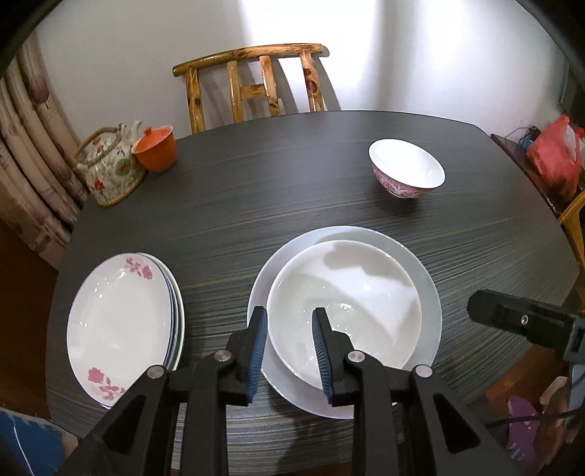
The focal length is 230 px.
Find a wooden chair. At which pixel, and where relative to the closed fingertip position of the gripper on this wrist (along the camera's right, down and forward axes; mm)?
(252, 84), offset (-97, -498, 358)

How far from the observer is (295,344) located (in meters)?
0.146

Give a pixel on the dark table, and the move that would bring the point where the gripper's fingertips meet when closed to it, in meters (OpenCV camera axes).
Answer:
(274,190), offset (-0.018, -0.121, 0.176)

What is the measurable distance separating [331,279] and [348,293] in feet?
0.061

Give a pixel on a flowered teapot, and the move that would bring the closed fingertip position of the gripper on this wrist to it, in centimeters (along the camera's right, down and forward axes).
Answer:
(109, 168), offset (-31.7, -18.3, 15.4)

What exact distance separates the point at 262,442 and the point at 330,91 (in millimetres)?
793

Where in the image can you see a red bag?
[556, 154]

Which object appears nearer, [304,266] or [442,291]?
[304,266]

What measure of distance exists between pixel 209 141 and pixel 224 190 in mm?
178

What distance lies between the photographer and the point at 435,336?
133 mm

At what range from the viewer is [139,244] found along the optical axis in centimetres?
27.4

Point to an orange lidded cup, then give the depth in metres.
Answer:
[155, 148], 0.306 metres

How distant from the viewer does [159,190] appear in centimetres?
33.4

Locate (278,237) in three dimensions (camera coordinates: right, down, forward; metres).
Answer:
(-0.011, -0.017, 0.265)

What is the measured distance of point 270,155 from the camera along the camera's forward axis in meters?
0.355

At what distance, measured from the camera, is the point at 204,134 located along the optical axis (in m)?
0.426

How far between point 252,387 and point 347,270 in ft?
0.409

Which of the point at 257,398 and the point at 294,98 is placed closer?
the point at 257,398

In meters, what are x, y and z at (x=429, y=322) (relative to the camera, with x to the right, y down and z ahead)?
(0.108, 0.053, 0.141)

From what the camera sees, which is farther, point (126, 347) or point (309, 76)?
point (309, 76)

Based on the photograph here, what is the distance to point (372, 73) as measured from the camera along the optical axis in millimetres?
488

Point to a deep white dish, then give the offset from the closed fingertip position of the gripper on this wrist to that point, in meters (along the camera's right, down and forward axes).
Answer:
[351,304], offset (0.050, 0.006, 0.038)

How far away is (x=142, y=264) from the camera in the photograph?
0.213 meters
